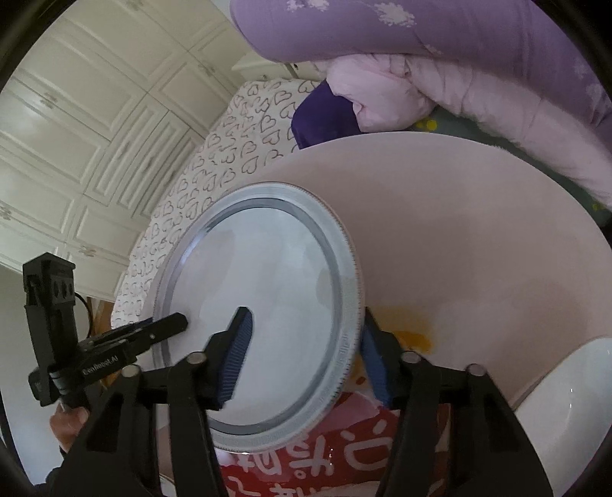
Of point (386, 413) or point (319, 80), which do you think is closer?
point (386, 413)

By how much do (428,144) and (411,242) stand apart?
0.082 m

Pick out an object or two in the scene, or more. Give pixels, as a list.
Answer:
- red mat (344, 459)
- white bowl (566, 401)

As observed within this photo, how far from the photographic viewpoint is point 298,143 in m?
0.488

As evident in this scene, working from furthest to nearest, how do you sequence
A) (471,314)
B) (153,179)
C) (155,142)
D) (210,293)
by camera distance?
(153,179) → (155,142) → (210,293) → (471,314)

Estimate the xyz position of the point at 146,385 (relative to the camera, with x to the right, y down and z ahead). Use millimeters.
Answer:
(-55, 48, 60)

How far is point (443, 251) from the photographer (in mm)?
127

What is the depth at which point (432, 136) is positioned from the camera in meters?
0.149

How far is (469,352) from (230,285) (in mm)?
179

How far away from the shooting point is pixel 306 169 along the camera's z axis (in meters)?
0.193

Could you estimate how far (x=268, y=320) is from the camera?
15.8 centimetres

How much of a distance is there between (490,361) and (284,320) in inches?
5.40

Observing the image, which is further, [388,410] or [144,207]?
[144,207]

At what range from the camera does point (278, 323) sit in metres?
0.154

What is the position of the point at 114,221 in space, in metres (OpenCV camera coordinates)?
(-1.278, -0.205, 1.224)

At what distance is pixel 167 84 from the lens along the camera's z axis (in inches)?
40.02

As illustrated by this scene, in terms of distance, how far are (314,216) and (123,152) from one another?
157.2 cm

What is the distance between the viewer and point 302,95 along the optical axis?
32.46 inches
